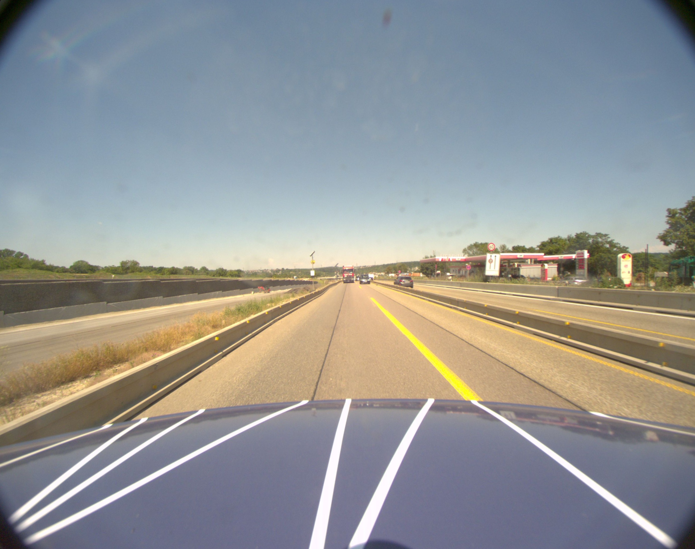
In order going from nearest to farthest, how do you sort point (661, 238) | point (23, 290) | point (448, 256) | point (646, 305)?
point (646, 305) < point (661, 238) < point (23, 290) < point (448, 256)

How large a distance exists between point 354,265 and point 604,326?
5188 cm

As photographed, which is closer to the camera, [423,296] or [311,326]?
[311,326]

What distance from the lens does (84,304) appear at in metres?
31.7

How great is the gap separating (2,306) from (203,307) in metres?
17.7

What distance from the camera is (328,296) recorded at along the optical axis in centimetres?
1992

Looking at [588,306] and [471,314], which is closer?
[471,314]

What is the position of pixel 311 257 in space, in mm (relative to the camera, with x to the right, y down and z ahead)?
(-3130, -1635, 20520)

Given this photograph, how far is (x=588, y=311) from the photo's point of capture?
10.3 metres

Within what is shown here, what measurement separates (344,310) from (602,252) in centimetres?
7275

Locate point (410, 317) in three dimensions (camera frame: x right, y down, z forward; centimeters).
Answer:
(229, 151, 914)

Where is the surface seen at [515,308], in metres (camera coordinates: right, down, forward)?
(7.70, 1.45, 11.28)

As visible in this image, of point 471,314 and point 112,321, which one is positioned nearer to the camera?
point 471,314

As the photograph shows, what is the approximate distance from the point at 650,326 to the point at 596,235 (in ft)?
235

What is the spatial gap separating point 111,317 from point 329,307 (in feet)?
107

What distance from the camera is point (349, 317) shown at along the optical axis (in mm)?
9444

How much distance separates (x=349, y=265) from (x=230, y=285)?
36.0 metres

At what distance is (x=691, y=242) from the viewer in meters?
22.5

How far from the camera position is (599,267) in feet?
194

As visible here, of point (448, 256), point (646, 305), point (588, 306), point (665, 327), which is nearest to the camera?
point (665, 327)

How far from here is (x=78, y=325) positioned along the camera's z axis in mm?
24025

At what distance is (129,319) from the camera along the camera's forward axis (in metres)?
26.1

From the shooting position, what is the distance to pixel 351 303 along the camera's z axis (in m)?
14.4
